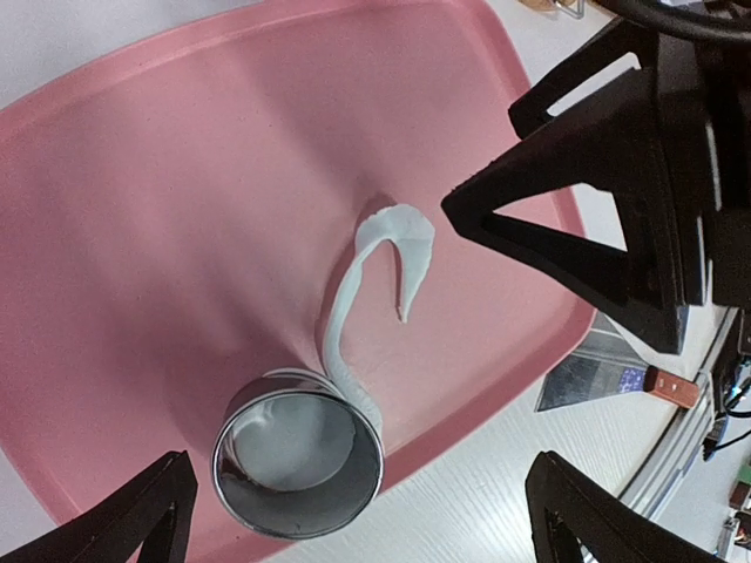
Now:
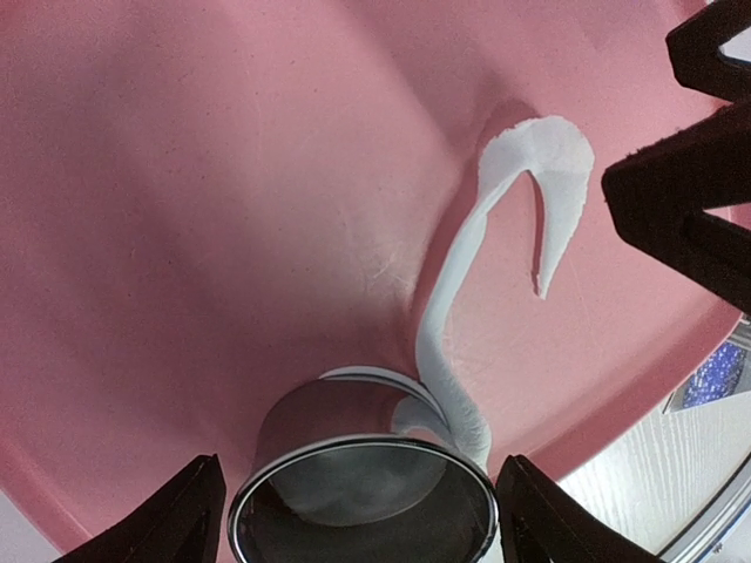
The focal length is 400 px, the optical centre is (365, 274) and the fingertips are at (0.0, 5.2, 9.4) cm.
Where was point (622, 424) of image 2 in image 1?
[488, 411]
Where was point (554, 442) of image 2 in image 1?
[433, 428]
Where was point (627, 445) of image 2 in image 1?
[507, 438]
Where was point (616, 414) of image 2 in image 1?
[481, 405]
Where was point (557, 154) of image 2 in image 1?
[408, 228]
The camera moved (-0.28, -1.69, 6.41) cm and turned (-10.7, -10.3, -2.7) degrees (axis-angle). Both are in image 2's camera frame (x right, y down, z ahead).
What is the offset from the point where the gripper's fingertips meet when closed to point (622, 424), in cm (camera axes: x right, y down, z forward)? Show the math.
Match in image 1: (488, 411)
Lens distortion: too large to triangulate
Estimated depth ≈ 12.1 cm
Right of the camera ≈ 9.6 cm
Down from the camera ≈ 5.6 cm
From the fingertips = (right, down, depth) - fingertips = (9.6, 5.6, 12.1) - (0.0, 5.2, 9.4) = (9.6, 0.4, 2.7) cm
Would the fingertips close on that exact spot? no
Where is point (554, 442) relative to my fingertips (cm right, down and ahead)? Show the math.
Match in image 1: (433, 428)
Lens distortion: too large to triangulate
Estimated depth ≈ 12.5 cm
Right of the camera ≈ 6.8 cm
Down from the camera ≈ 6.1 cm
From the fingertips = (right, down, depth) - fingertips = (6.8, 6.1, 12.5) - (0.0, 5.2, 9.4) = (6.8, 0.9, 3.1) cm
Would the fingertips close on that exact spot? no
